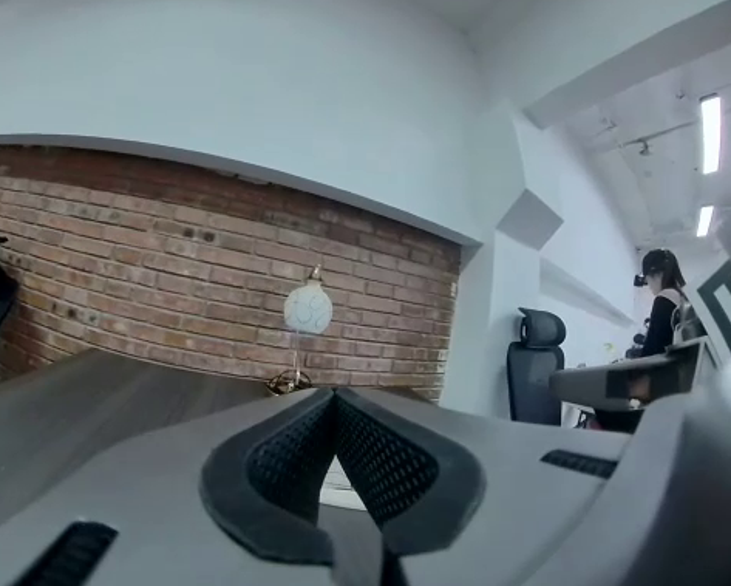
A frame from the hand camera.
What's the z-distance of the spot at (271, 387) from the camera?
612 millimetres

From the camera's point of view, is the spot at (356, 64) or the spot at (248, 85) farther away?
the spot at (356, 64)

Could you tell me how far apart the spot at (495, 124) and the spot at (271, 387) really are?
1425 millimetres

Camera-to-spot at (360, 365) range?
877 millimetres

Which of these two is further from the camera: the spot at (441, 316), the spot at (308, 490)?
the spot at (441, 316)

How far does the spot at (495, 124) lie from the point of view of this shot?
905 millimetres

